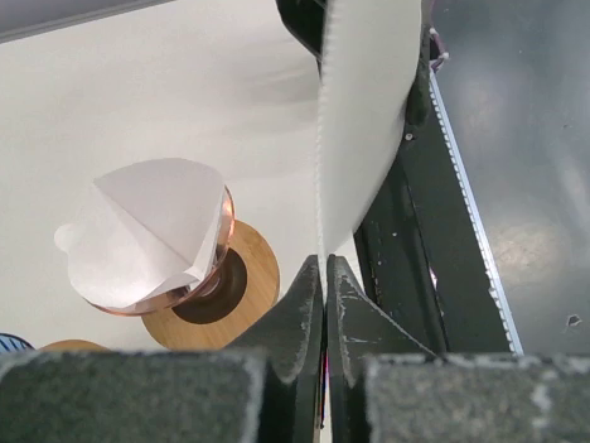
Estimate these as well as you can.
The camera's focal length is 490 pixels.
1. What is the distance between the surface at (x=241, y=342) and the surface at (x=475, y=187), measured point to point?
My estimate is 51.9 centimeters.
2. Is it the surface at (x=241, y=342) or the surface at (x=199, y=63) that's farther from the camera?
That's the surface at (x=199, y=63).
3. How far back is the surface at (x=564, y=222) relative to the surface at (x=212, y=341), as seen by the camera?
It's 11.7 centimeters deeper.
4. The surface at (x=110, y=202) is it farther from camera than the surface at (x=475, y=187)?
nope
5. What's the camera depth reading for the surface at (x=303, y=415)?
Around 5.5 centimeters.
